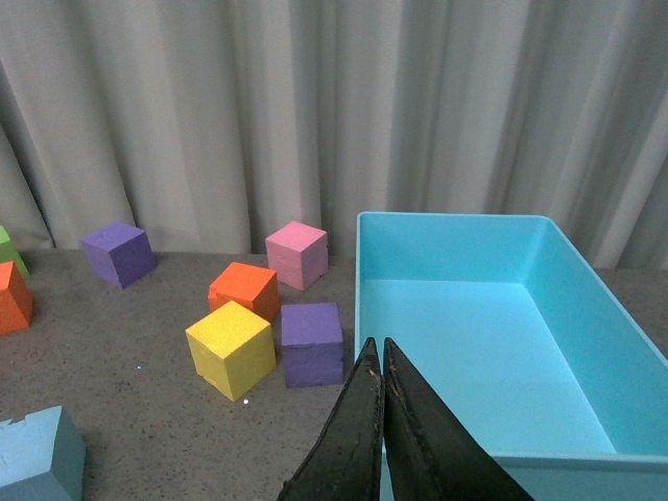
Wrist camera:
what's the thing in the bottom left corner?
It's a light blue block, partly cut off by the edge of the picture.

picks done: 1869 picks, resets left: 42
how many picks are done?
1869 picks are done.

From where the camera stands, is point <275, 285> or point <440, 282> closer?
point <275, 285>

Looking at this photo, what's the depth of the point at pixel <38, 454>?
0.295 m

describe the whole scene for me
A light blue plastic bin sits on the right of a dark speckled surface, with coloured cubes scattered to its left. The cubes are purple, pink, orange, yellow, light blue and green. A grey curtain hangs behind, and dark gripper fingers poke in from the bottom.

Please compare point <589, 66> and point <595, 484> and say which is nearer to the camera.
point <595, 484>

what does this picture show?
A gripper's view of coloured blocks and an empty blue bin on a dark surface, with a grey curtain behind.

